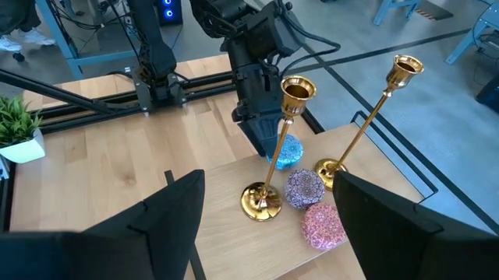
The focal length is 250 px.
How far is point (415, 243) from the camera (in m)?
0.06
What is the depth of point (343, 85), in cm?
225.3
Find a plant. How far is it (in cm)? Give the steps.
Location: (19, 125)
Edge pixels: (20, 96), (20, 142)
Span in the image = 142 - 96 = 46 px
Actual span ≈ 9.5 cm
Depth = focal length × actual span / span in the image = 250 × 9.5 / 46 = 51.6 cm
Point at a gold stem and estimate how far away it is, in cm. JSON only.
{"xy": [288, 120], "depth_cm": 25.7}
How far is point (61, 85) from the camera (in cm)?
73.1
